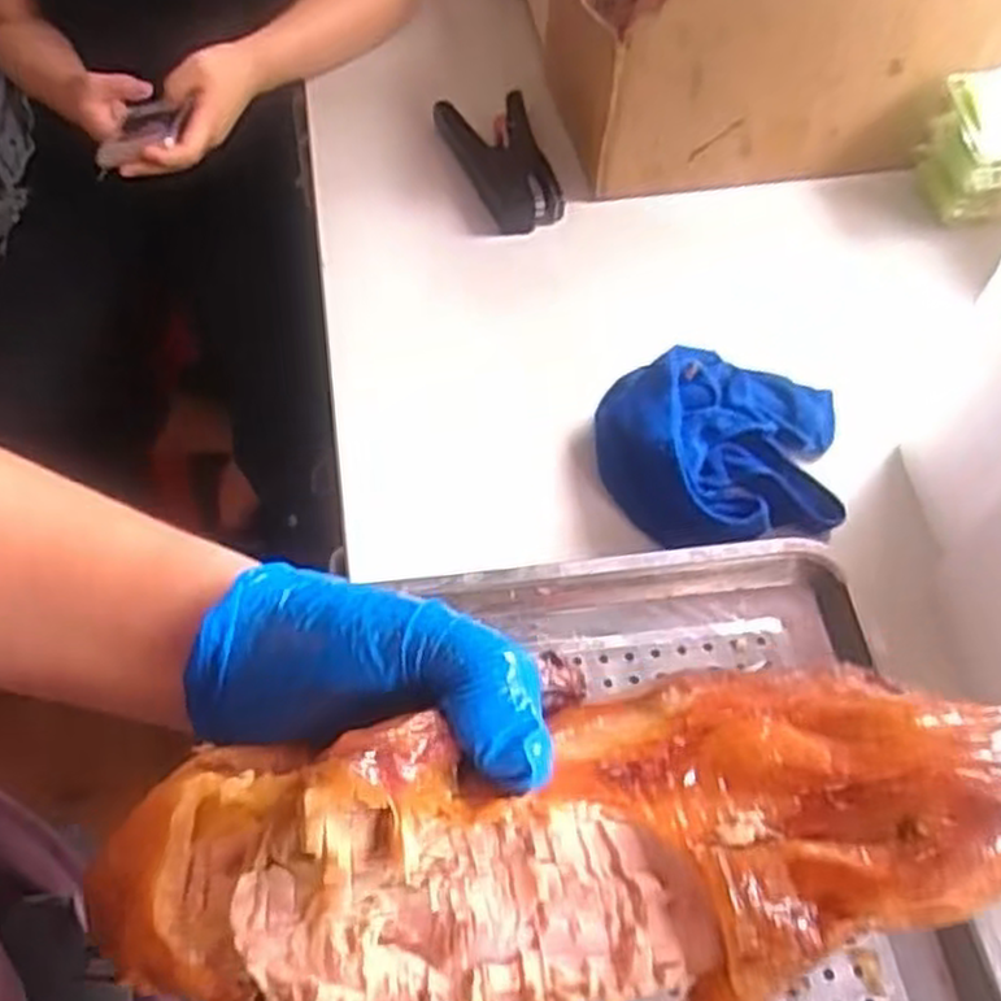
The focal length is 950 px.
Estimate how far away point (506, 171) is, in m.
0.841
